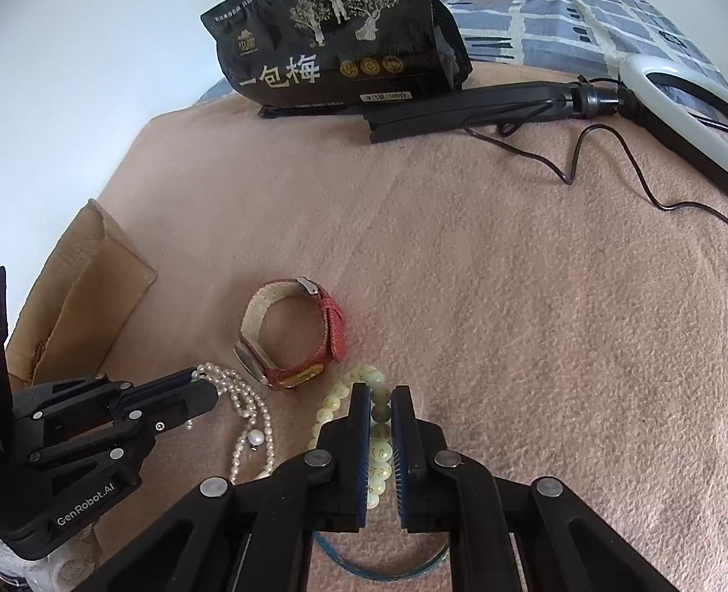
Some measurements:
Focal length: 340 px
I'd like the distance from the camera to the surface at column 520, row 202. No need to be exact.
It's roughly 18 cm from the lens.
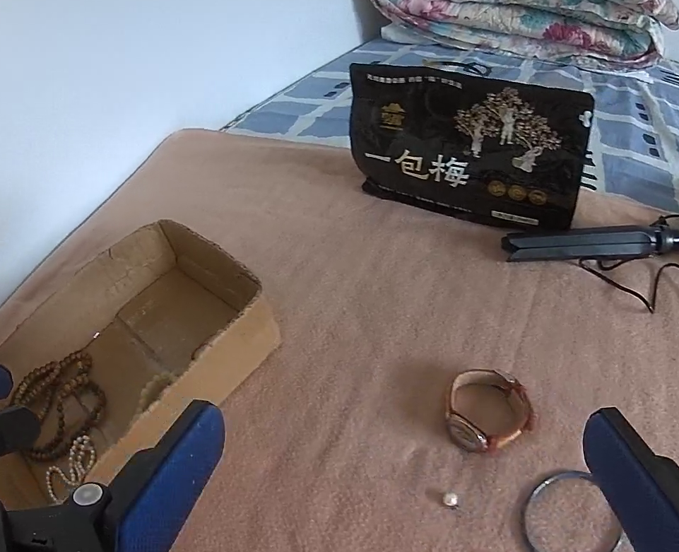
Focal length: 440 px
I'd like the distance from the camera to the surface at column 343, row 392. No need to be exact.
It's roughly 31 cm from the lens.
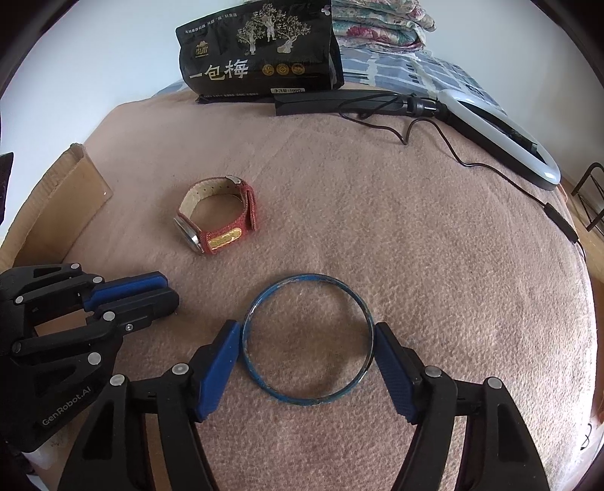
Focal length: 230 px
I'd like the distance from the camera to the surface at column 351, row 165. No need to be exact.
It's roughly 18 cm from the lens.
